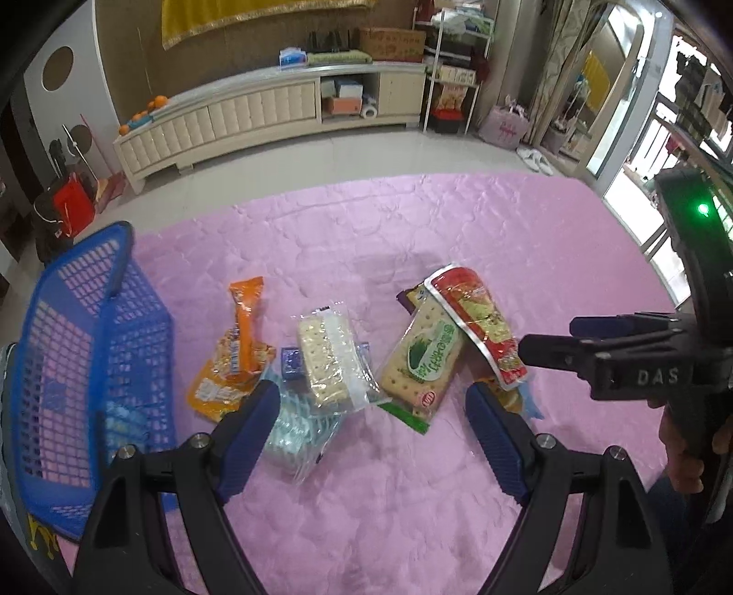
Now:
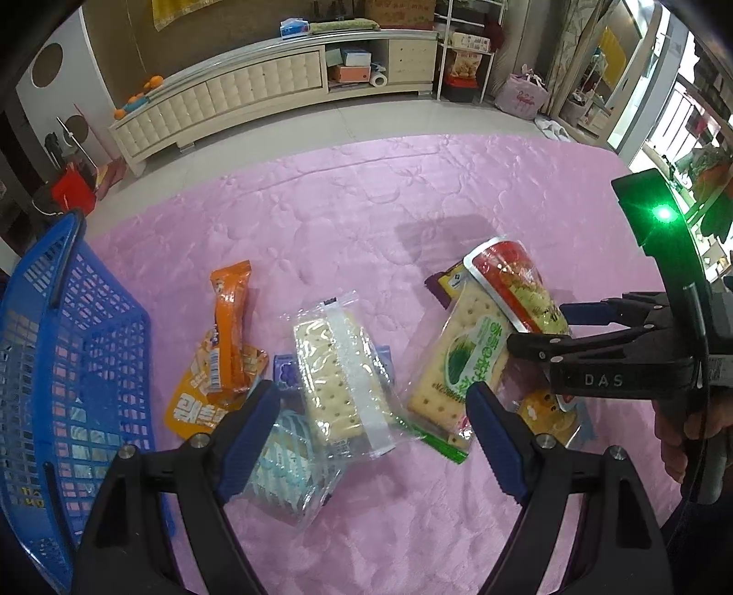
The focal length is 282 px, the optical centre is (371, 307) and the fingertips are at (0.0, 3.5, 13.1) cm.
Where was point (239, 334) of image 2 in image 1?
[253, 332]
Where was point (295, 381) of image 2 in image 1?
[298, 365]
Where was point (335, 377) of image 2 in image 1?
[328, 360]
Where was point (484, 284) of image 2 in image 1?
[438, 299]
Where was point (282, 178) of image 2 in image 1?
[285, 211]
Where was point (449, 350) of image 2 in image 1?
[410, 344]
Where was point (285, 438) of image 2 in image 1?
[290, 405]
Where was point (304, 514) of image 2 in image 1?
[300, 470]
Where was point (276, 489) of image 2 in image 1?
[282, 443]
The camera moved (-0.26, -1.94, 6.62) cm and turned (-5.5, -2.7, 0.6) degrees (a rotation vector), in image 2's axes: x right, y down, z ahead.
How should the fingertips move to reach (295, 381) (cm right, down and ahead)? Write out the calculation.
Match in image 1: (298, 365)
Lens distortion: small
Corrected for the turn = (298, 365) rotated by (5.5, 2.7, -0.6) degrees = (313, 337)
Parallax in y = 337 − 381 = -44 px
Pixels from centre = 337 − 307 = 30 px
Depth = (focal length × move down − pixels from centre × move ahead) / parallax = (282 × (-1.94) − 30 × 6.62) / (-44) = (-547.08 − 198.6) / (-44) = -745.68 / (-44) = 16.9 cm
Right of the camera ≈ -4.8 cm
Down from the camera ≈ 4.7 cm
Offset = (right, down, depth) − fingertips = (-4.8, 4.7, 16.9) − (0.0, 3.5, 13.1) = (-4.8, 1.2, 3.8) cm
Between the fingers? no
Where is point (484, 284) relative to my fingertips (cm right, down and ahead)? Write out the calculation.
Match in image 1: (438, 299)
Lens distortion: too large to triangulate
Depth by eye ≈ 19.2 cm
Right of the camera ≈ 8.2 cm
Down from the camera ≈ -1.6 cm
Offset = (right, down, depth) − fingertips = (8.2, -1.6, 19.2) − (0.0, 3.5, 13.1) = (8.2, -5.1, 6.1) cm
Between the fingers? no
